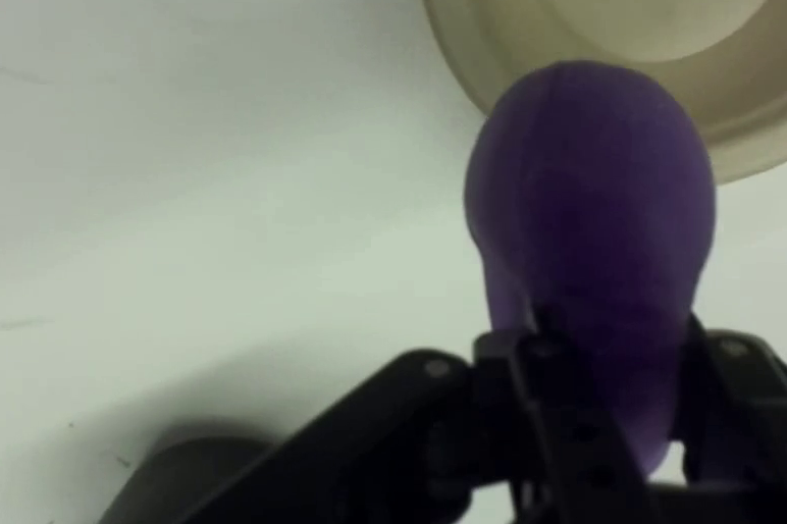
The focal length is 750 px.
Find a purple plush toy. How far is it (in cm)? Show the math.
Position in the image: (589, 184)
Edge pixels: (472, 234), (697, 283)
Apparent size = sqrt((697 - 472)^2 + (283 - 234)^2) = 230 px
Physical size ≈ 4.6 cm
Distance = focal length * physical size / apparent size = 750 * 4.6 / 230 = 15.0 cm
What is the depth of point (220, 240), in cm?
29.3
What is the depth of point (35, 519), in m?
0.353
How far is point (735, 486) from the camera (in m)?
0.099
